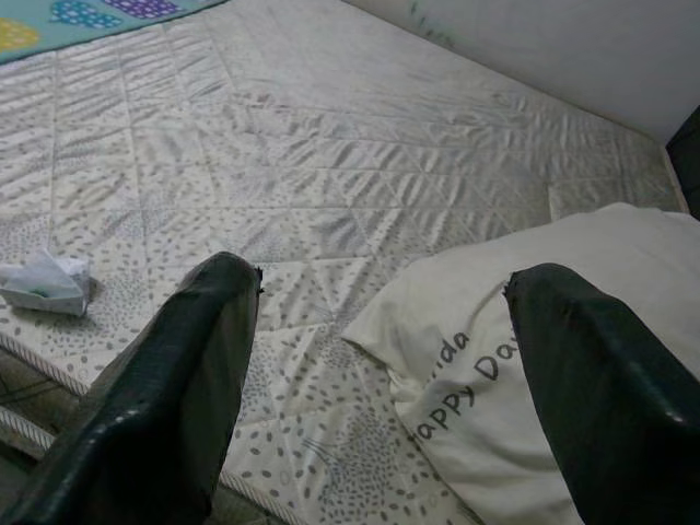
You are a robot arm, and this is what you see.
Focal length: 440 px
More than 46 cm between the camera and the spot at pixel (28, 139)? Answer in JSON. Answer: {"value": true}
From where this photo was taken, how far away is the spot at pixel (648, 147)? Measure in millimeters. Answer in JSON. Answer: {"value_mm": 1222}
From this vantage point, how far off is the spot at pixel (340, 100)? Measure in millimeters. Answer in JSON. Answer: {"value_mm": 933}
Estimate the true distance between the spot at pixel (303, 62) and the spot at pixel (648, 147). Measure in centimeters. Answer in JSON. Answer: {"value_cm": 96.5}
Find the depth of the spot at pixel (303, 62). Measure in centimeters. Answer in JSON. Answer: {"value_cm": 101.3}
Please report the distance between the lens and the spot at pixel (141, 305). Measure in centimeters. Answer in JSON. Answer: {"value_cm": 47.9}
